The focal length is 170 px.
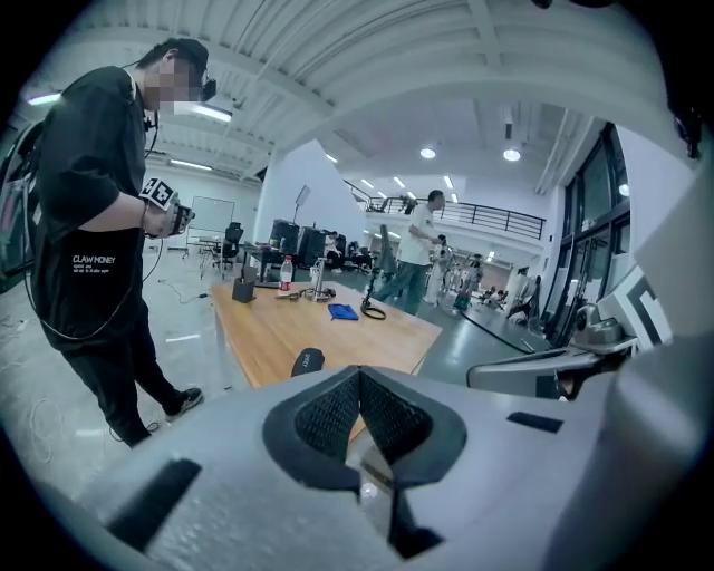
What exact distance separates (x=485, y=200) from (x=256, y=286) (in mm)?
7077

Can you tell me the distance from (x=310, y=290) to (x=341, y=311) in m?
0.278

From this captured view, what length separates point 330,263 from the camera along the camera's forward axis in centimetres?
486.1

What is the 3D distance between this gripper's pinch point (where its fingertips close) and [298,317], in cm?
67.9

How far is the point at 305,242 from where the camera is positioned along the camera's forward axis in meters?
3.938

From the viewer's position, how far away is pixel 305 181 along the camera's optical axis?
3635 mm

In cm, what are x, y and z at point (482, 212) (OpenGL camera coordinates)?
(450.2, 259.4, -497.2)

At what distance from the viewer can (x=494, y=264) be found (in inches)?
205.83

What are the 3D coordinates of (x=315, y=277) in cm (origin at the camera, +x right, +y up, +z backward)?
(-26.2, 4.5, -103.1)

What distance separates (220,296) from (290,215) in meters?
3.458

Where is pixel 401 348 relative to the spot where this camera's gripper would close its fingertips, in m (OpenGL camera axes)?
(0.175, -0.215, -0.556)

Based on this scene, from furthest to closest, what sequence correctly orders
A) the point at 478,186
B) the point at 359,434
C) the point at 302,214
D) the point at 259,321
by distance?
the point at 478,186
the point at 302,214
the point at 259,321
the point at 359,434

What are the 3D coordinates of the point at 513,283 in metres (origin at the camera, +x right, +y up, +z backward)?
(5.629, 0.020, -4.779)

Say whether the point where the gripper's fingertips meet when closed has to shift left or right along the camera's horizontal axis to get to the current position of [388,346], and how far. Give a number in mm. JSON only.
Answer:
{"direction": "right", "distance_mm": 122}

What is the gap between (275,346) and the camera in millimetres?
490

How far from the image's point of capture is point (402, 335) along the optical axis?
2.609 ft

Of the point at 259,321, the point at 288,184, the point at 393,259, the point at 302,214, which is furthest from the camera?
the point at 302,214

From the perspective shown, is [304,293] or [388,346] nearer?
[388,346]

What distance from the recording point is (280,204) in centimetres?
327.8

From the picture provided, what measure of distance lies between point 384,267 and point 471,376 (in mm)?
806

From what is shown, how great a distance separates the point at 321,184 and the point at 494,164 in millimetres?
5240

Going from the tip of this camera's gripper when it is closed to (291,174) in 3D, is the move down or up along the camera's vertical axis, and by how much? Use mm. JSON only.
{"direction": "up", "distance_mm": 2523}

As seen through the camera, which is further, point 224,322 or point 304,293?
point 304,293

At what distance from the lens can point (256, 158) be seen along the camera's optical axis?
329.3cm

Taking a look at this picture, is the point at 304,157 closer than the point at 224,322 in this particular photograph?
No

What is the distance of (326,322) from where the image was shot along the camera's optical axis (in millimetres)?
737

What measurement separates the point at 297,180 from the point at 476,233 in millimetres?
5931
